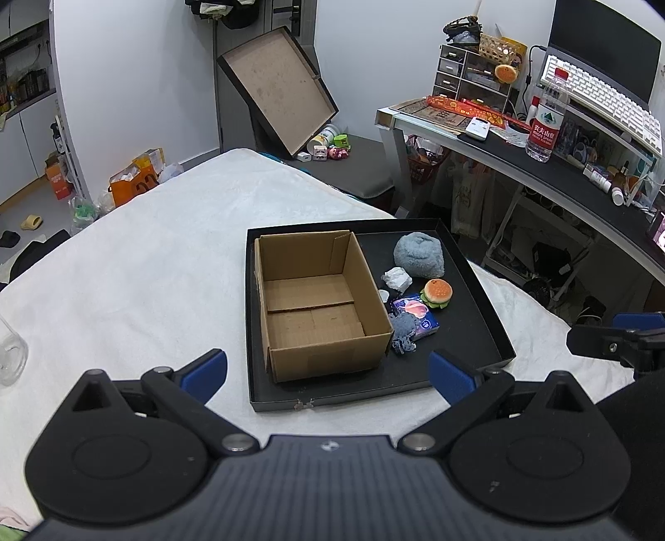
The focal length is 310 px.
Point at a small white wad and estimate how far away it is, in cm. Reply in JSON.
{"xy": [397, 278], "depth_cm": 53.0}
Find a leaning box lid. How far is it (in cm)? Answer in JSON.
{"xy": [279, 90], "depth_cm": 88.4}
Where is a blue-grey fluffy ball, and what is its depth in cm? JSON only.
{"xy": [420, 255], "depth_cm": 52.1}
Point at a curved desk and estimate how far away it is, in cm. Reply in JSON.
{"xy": [582, 179], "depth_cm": 51.8}
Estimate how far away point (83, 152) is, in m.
1.105
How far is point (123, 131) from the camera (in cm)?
123.3
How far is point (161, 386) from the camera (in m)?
0.078
